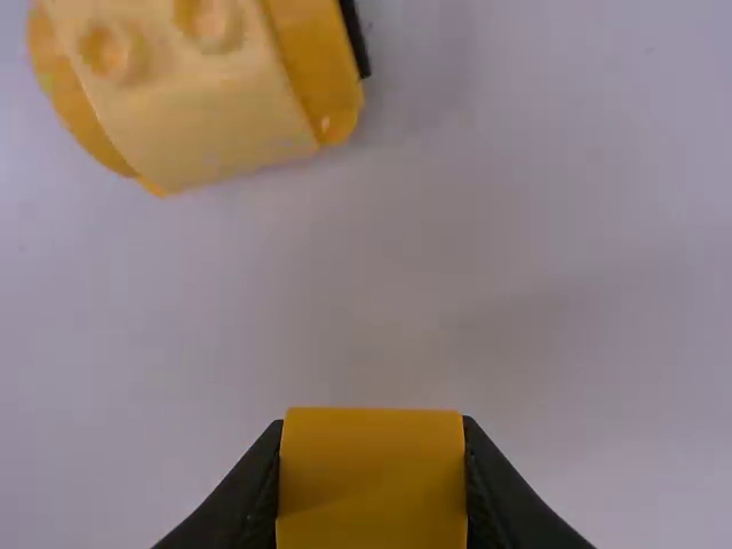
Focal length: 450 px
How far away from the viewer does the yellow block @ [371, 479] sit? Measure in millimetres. 77 millimetres
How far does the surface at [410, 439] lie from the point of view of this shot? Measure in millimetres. 79 millimetres
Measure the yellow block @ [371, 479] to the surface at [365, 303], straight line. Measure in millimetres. 54 millimetres
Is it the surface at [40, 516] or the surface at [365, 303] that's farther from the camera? The surface at [40, 516]
